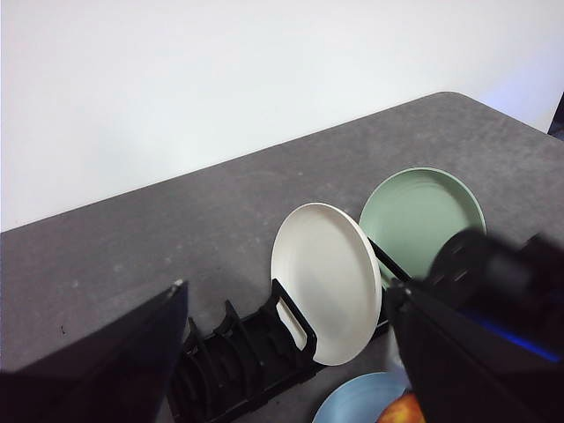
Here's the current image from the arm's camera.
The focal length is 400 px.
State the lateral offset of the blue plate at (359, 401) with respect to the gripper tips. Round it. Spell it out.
Right: nine centimetres.
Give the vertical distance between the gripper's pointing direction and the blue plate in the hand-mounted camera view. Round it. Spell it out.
Down: thirty-two centimetres.
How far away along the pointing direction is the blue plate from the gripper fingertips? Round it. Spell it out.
Twenty-six centimetres.
